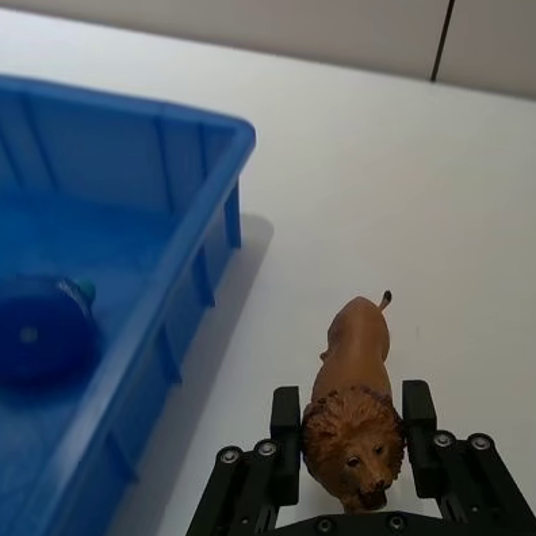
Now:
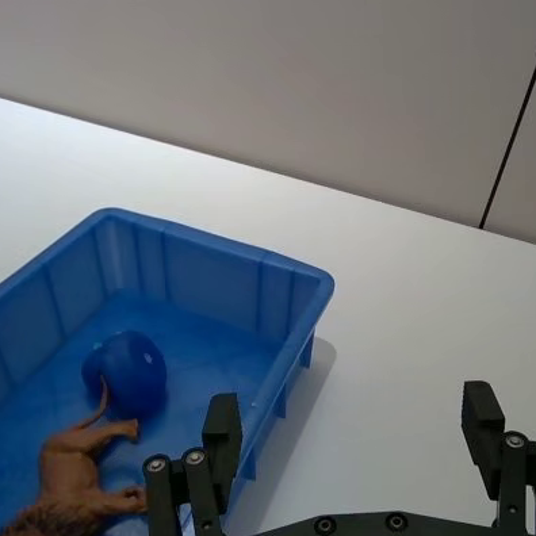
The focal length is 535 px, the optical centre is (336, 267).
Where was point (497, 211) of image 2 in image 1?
[450, 59]
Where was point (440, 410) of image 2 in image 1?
[404, 280]
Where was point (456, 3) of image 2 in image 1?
out of view
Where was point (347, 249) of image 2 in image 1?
[278, 116]
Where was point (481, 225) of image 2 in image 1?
[433, 77]
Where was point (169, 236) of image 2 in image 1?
[33, 97]
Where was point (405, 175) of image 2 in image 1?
[339, 25]
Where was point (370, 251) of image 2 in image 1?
[306, 115]
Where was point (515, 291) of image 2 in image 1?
[478, 144]
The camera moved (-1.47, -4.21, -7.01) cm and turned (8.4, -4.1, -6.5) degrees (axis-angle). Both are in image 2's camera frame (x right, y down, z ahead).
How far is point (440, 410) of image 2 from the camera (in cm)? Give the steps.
In image 1: (404, 280)
Lens distortion: small
Corrected for the turn = (404, 280) rotated by (-8.4, 4.1, 6.5) degrees = (438, 370)
Parallax in y = 370 − 410 = -40 px
Pixels from centre = 370 − 267 = 103 px
Depth = (focal length × move down − pixels from centre × move ahead) ÷ parallax = (535 × (-4.21) − 103 × (-7.01)) ÷ (-40) = (-2252.35 − (-722.03)) ÷ (-40) = -1530.32 ÷ (-40) = 38.3 cm
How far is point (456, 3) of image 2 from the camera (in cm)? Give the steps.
In image 1: out of view, so can't triangulate
Depth ≈ 45.3 cm
